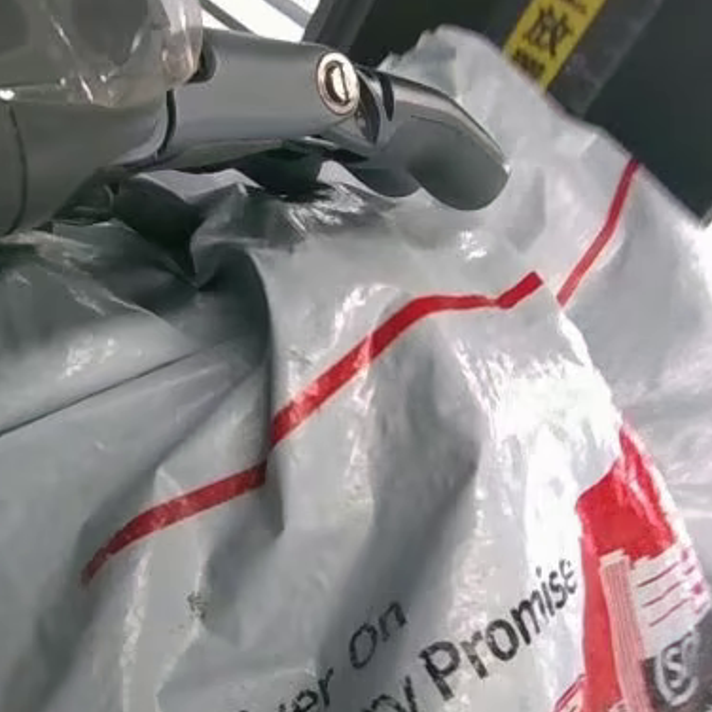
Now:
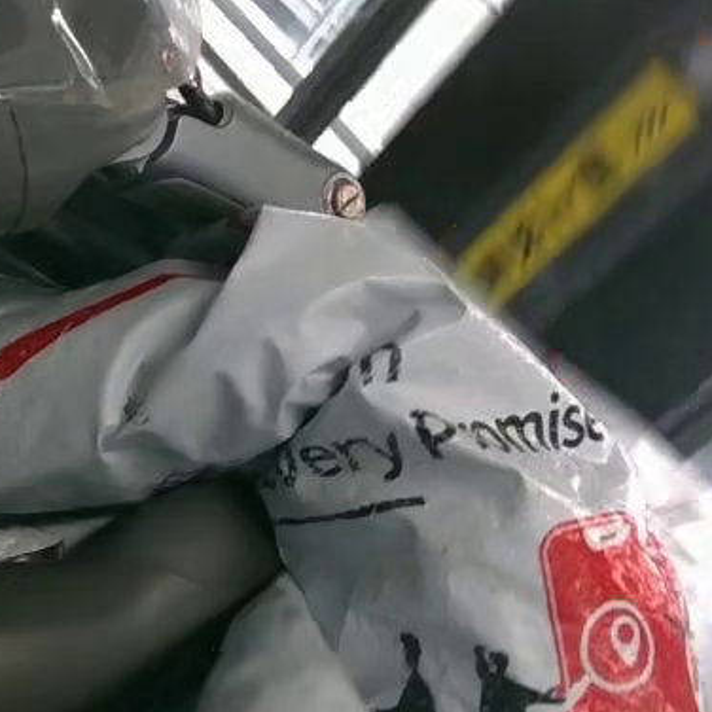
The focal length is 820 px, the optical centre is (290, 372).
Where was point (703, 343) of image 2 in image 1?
out of view
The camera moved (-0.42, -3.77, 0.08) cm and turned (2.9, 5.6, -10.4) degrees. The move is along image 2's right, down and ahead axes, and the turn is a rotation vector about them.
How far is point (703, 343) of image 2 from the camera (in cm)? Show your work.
Match in image 1: out of view, so can't triangulate
Estimated depth ~ 23.8 cm
